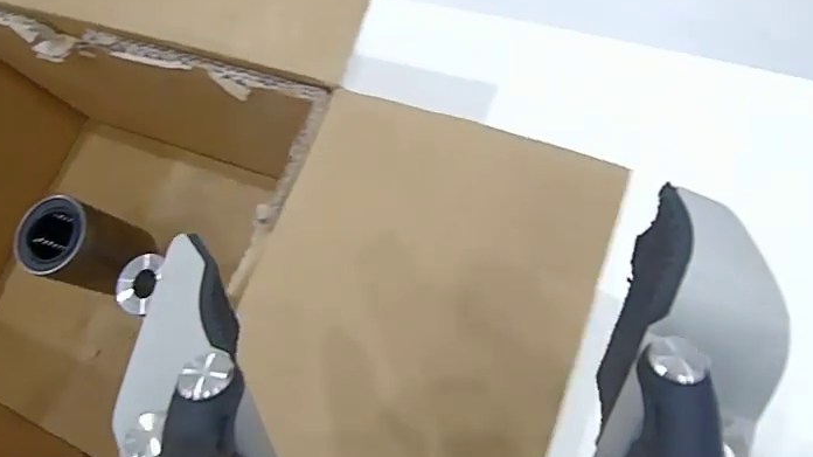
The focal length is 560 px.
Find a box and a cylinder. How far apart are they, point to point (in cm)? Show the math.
Box: pixel (126, 15), depth ≈ 25.4 cm
Cylinder: pixel (64, 239), depth ≈ 35.1 cm
Difference across the image ≈ 14.6 cm
Depth difference = 35.1 − 25.4 = 9.7 cm
Total distance = √(difference across the image² + depth difference²) = √(14.6² + 9.7²) = 17.5 cm
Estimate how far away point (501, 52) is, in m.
0.41
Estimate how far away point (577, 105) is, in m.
0.39
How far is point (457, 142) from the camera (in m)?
0.21
